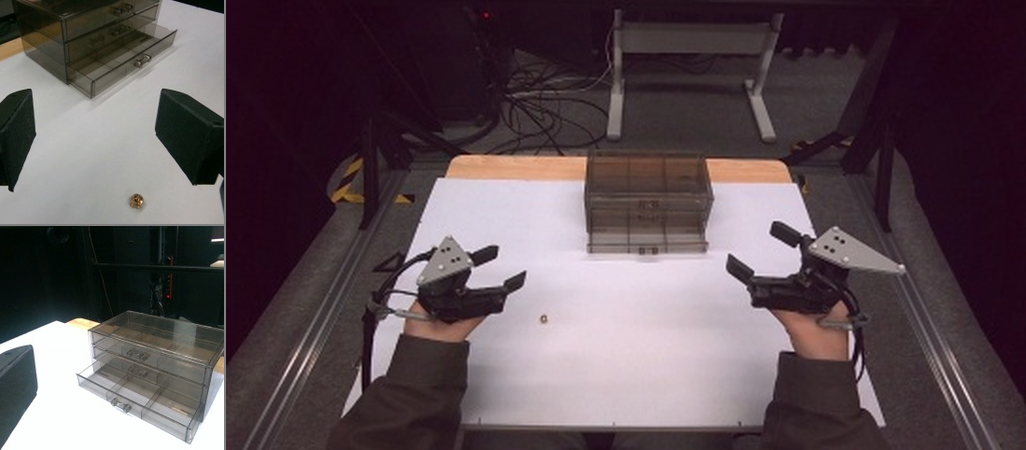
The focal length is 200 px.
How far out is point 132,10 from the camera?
34.1cm

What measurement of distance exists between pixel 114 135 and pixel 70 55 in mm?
132

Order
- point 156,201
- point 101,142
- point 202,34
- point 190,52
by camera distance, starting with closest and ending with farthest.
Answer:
point 156,201, point 101,142, point 190,52, point 202,34

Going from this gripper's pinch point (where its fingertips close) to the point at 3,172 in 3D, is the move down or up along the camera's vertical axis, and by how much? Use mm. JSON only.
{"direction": "down", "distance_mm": 21}

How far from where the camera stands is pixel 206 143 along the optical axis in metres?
0.080

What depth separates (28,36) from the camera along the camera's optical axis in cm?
32.7

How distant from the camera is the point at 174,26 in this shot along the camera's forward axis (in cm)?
49.1

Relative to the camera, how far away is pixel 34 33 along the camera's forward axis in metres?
0.310

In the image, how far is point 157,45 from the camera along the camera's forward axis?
0.368 m

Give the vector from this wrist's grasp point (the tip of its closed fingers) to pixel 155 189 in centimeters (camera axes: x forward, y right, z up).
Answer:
(10.1, 5.0, -7.6)

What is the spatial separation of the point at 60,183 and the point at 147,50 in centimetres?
25.3

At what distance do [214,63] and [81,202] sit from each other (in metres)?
0.332

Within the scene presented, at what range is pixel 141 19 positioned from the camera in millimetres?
377

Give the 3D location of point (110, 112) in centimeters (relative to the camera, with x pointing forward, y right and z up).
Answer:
(28.4, -0.3, -0.1)

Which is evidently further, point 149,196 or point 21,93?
point 149,196

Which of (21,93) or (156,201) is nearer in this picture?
(21,93)

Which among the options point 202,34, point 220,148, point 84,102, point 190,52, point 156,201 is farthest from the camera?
point 202,34

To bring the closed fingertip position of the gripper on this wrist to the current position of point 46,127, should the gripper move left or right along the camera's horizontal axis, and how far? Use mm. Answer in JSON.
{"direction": "left", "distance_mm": 80}

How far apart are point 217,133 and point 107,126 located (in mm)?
193

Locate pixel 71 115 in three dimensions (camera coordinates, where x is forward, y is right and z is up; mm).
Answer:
(275, -56, -4)

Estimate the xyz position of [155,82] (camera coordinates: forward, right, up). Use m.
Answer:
(0.337, 0.068, 0.047)

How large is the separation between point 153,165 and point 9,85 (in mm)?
248

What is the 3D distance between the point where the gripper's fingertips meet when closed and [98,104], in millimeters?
183

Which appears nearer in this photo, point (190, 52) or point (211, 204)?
point (211, 204)

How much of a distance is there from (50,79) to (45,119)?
8.8 cm

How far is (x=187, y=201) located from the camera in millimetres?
207

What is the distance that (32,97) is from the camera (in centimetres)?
9.9
